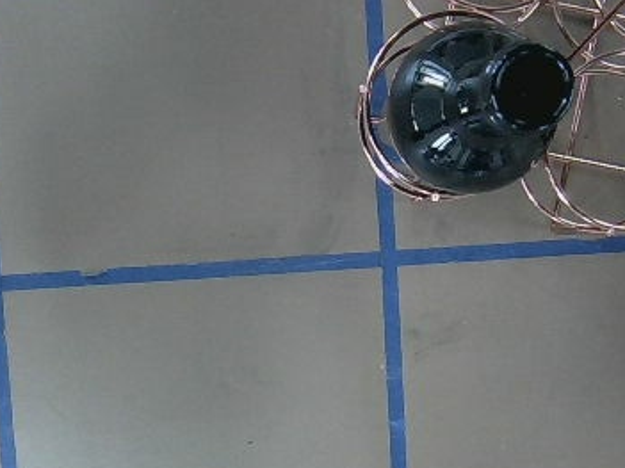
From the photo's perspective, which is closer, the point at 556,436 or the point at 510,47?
the point at 510,47

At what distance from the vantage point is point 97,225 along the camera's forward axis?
1.692 feet

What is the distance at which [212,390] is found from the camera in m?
0.515

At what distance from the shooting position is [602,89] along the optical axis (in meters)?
0.510

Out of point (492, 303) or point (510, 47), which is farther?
point (492, 303)

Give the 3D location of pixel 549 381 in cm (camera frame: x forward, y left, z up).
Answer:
(51.2, -14.8, -9.2)

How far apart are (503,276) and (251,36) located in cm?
21.3

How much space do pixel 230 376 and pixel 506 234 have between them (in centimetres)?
19.3

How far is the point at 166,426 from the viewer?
1.692 feet

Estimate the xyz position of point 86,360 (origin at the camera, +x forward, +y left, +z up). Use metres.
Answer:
(0.516, 0.142, -0.079)

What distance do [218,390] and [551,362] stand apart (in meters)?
0.209

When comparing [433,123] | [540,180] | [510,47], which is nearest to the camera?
[510,47]

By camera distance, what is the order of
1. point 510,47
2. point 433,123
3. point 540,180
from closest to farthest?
point 510,47 → point 433,123 → point 540,180

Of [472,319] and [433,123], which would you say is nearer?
[433,123]

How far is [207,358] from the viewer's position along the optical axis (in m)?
0.515

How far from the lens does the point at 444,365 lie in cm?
51.3

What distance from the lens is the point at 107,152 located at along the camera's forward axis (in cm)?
51.5

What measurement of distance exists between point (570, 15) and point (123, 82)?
27.4 centimetres

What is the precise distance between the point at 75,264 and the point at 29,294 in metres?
0.035

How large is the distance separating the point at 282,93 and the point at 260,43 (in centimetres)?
3.2

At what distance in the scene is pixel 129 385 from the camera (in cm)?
51.6

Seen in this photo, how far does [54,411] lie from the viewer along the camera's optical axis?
517 millimetres

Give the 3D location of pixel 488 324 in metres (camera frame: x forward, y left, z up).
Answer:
(0.512, -0.110, -0.057)
